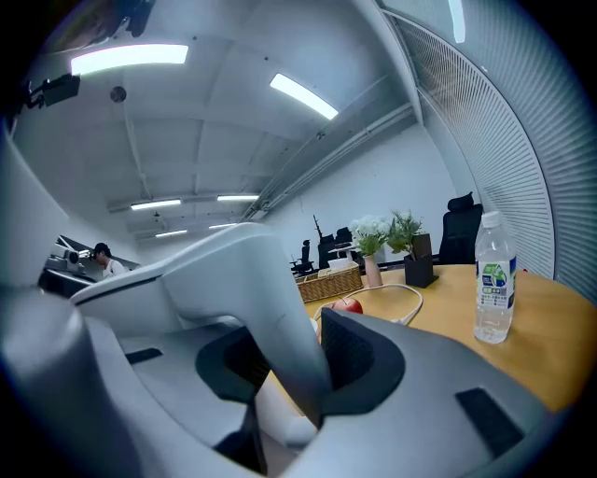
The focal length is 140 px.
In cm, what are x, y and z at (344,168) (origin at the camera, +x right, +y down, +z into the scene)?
(113.5, -180.0, 331.0)

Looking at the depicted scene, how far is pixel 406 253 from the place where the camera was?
2.57 metres

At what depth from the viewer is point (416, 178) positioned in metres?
2.12

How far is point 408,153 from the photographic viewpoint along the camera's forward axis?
2128 millimetres

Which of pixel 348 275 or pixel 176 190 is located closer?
pixel 348 275

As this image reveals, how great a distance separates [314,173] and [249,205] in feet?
11.16

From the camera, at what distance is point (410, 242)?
0.43 m

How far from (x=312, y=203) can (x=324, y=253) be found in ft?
6.42

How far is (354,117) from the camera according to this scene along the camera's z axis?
2450 mm

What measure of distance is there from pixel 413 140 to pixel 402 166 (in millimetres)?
591

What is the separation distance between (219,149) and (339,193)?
10.598 feet

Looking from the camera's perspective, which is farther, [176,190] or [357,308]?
[176,190]

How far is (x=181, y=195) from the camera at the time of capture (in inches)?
142.11

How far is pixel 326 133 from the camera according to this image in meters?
2.33

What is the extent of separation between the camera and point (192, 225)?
4.93 metres

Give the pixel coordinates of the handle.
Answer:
(270, 316)

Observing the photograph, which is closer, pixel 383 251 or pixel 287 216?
pixel 383 251

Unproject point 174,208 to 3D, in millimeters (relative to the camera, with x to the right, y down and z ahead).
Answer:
(-4402, -1057, 3935)
